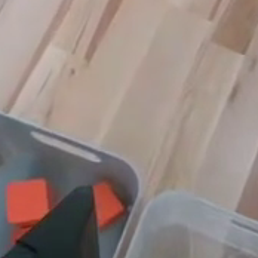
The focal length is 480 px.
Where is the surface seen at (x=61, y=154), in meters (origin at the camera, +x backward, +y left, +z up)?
(-0.413, 0.054, -0.022)

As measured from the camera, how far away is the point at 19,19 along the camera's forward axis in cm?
48.8

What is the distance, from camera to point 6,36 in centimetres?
48.4

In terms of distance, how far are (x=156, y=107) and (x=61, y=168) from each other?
4.05 inches

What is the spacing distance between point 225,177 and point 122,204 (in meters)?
0.098

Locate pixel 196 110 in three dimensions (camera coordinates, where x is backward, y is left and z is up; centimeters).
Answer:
(-45.3, -6.5, 1.8)

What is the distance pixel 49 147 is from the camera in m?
0.409

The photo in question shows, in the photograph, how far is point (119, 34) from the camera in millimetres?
480

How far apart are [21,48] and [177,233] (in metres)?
0.230

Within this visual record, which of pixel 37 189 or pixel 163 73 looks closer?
pixel 37 189

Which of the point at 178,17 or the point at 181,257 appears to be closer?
the point at 181,257

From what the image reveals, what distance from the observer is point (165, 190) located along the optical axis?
0.430 metres

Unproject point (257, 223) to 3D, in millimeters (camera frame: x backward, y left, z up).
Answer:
(-408, -113, -82)

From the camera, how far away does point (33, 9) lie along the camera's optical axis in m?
0.492

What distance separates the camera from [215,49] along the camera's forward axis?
1.548ft

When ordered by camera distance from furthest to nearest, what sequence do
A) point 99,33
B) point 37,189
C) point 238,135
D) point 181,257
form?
point 99,33, point 238,135, point 181,257, point 37,189

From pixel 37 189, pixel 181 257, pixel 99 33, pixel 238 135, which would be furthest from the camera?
pixel 99 33

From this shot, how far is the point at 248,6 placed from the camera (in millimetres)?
486

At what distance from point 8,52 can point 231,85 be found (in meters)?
0.216

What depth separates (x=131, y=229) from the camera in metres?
0.417

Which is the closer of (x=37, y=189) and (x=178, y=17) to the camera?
(x=37, y=189)

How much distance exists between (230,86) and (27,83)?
0.192 meters
